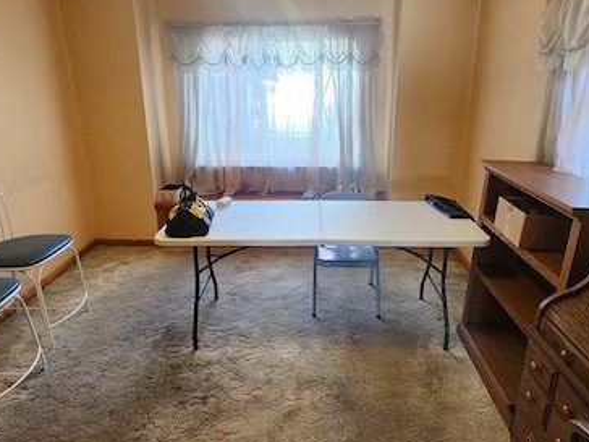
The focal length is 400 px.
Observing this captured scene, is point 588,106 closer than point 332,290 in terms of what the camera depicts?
Yes

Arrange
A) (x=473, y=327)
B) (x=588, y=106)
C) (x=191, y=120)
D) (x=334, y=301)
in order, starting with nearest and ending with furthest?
1. (x=588, y=106)
2. (x=473, y=327)
3. (x=334, y=301)
4. (x=191, y=120)

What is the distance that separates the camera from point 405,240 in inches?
77.4

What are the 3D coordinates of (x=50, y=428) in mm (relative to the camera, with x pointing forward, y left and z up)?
(1846, 1079, -925)

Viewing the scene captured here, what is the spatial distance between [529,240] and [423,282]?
3.59 feet

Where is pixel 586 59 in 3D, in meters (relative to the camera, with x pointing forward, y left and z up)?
(1.77, -1.36, 0.75)

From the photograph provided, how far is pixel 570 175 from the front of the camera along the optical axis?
6.17 feet

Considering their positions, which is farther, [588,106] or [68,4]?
[68,4]

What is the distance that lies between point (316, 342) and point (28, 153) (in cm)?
241

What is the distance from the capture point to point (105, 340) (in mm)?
2442

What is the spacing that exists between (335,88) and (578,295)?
9.15 feet

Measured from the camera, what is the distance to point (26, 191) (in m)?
2.92

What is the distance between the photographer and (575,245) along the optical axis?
138 cm

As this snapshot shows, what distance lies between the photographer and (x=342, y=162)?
3.71 m

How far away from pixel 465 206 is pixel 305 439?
2401 millimetres

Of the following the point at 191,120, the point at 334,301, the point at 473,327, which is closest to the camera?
the point at 473,327

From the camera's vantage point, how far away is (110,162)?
3582mm

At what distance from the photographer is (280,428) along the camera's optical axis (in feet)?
5.90

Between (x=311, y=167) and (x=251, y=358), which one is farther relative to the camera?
(x=311, y=167)

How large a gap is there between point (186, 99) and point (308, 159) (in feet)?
4.07

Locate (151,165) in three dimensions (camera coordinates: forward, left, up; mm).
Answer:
(3575, 1245, 486)

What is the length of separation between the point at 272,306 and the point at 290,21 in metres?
2.40

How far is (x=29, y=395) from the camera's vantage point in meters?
2.03
